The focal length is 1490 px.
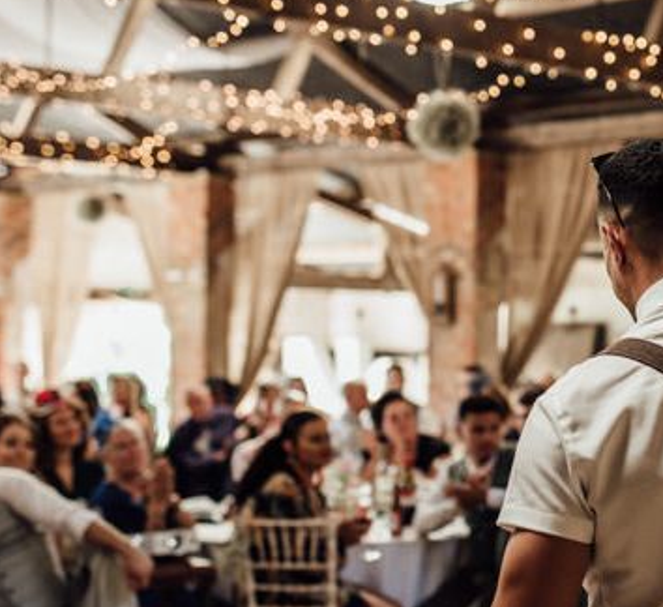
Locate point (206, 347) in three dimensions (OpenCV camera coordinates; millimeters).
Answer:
(-1106, 391, 13378)

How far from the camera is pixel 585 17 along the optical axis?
10.00 meters

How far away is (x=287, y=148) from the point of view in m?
13.2

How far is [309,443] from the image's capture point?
5.95 metres

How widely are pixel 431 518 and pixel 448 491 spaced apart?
0.14m

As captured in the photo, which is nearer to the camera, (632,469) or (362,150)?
(632,469)

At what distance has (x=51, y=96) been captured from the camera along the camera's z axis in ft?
31.2

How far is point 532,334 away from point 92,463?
5.13 m

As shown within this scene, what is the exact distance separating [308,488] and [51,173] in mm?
10236

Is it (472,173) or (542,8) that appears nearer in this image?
(542,8)

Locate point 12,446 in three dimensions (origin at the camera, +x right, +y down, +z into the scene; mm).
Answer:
(-1151, 517, 5460)

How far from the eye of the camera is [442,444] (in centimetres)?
820

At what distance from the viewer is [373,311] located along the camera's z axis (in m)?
17.6

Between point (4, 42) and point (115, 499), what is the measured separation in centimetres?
509

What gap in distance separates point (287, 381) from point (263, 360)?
2072 mm

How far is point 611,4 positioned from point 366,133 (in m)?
1.98

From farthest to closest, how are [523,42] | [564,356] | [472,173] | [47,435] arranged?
[564,356] → [472,173] → [523,42] → [47,435]

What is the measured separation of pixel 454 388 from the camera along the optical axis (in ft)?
38.6

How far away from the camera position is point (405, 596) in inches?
246

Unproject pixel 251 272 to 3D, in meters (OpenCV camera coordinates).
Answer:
(-0.71, -0.28, 13.45)

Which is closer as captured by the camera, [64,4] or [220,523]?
[220,523]

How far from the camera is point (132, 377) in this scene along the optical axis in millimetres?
9979

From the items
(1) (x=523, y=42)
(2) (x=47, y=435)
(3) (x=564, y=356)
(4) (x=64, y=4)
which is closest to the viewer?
(2) (x=47, y=435)
